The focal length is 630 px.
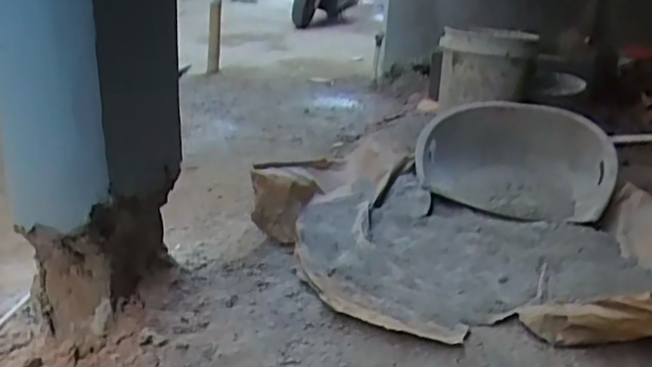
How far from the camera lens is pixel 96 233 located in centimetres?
81.7

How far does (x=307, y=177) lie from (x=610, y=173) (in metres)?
0.720

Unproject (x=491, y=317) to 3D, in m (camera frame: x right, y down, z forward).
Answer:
(0.255, 0.208, 0.974)

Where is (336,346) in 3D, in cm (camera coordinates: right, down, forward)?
(1.4, 22.8, 88.2)

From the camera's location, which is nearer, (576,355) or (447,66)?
(576,355)

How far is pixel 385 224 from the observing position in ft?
4.251

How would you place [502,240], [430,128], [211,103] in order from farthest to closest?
[211,103] > [430,128] > [502,240]

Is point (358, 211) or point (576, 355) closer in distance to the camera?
point (576, 355)

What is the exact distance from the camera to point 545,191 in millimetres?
1471

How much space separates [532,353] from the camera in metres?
0.909

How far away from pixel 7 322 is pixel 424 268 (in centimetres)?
72.9

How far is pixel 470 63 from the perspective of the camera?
80.26 inches

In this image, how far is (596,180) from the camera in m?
1.486

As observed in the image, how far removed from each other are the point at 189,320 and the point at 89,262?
0.518 ft

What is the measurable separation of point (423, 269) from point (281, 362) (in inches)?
14.41

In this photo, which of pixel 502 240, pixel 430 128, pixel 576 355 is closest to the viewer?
pixel 576 355

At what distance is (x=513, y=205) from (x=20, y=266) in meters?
1.053

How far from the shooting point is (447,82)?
215.2 cm

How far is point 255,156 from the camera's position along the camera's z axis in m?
2.157

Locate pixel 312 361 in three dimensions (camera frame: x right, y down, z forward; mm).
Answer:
(-18, 239, 849)

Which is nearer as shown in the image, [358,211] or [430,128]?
[358,211]

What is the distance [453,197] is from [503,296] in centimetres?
40.8

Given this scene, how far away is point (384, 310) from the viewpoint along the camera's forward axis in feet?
3.115
